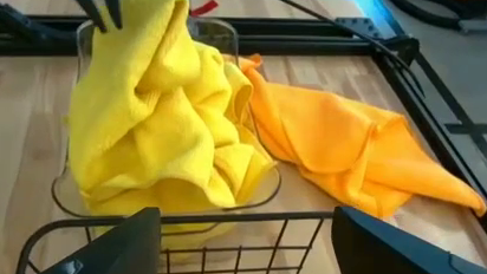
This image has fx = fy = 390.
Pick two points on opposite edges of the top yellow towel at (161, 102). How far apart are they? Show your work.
Real span ≈ 15.9 cm
Edge pixels: (70, 105), (248, 100)
Apparent span = √((248 − 70)² + (105 − 100)²) = 178 px
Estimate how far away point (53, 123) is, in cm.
44.7
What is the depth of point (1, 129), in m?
0.43
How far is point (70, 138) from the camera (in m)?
0.30
